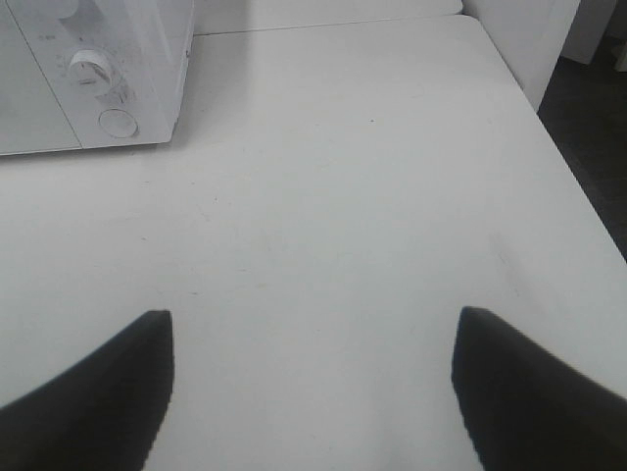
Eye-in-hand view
The round button at 119,123 — how wide is it in reality? In millimetres, please. Number only.
35

